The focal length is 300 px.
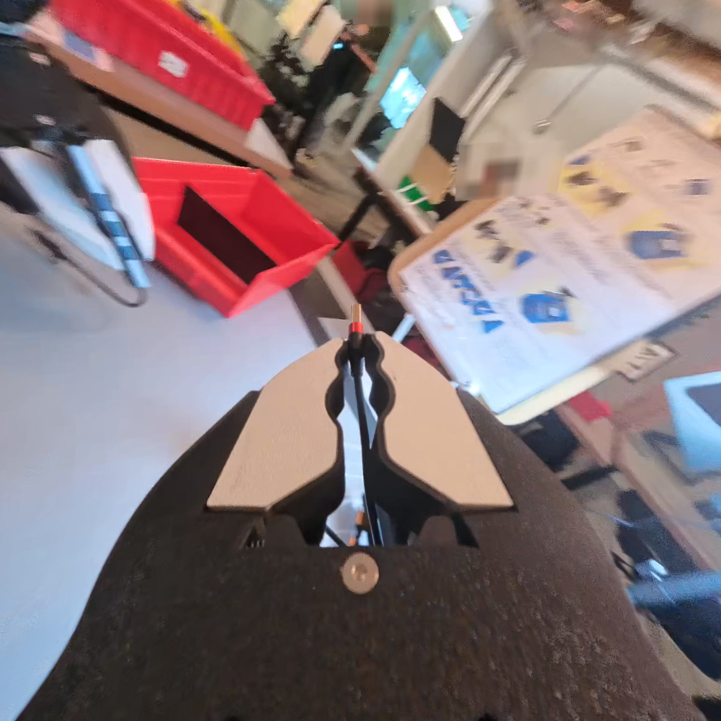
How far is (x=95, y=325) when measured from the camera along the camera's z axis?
0.328 meters

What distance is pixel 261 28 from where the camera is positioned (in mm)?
3916

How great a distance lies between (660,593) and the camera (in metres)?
0.437

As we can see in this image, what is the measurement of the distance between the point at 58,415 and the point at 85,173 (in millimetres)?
199

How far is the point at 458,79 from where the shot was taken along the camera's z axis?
4264 millimetres

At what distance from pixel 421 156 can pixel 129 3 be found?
180.6 centimetres

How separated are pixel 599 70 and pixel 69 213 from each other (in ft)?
18.485

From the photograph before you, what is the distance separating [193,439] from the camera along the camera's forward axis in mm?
318

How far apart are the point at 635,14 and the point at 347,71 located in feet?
8.656

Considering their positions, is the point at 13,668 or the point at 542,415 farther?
the point at 542,415

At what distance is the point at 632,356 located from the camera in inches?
14.98

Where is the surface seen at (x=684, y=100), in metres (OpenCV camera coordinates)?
(3.368, -2.701, 3.141)

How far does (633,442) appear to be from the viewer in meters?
1.655

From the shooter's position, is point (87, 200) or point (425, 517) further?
point (87, 200)

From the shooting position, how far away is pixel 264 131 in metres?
0.955

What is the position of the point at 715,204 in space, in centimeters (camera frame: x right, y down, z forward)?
(46.1, -20.2, 39.2)
